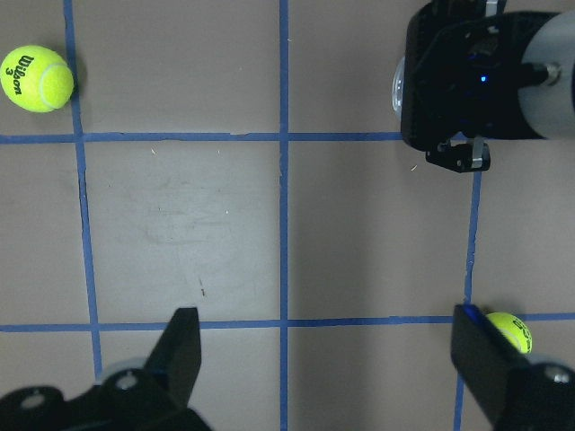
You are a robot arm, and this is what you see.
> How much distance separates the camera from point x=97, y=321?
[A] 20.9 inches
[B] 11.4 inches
A
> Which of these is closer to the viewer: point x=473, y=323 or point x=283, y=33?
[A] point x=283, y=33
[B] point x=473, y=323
B
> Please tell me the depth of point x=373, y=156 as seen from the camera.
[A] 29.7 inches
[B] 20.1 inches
B
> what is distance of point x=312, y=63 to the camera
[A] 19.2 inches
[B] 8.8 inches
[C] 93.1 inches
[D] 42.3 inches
A
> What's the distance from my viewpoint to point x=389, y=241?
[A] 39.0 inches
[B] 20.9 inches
B
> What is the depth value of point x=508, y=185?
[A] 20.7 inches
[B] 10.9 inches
A
